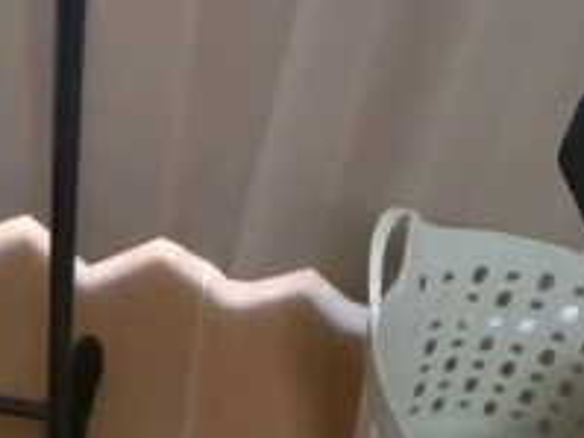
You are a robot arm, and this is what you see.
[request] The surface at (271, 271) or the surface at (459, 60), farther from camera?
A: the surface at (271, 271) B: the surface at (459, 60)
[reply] A
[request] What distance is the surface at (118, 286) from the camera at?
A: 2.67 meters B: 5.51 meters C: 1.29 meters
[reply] C
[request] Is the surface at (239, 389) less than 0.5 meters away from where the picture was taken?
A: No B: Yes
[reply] A
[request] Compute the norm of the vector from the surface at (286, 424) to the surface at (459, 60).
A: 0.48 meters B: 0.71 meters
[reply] A
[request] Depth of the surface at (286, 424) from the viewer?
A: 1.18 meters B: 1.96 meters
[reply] A
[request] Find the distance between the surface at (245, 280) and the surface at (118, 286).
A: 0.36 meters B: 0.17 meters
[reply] B
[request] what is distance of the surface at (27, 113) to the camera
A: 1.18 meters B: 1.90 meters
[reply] A
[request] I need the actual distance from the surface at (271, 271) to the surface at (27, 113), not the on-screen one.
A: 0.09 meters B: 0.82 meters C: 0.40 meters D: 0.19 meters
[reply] C
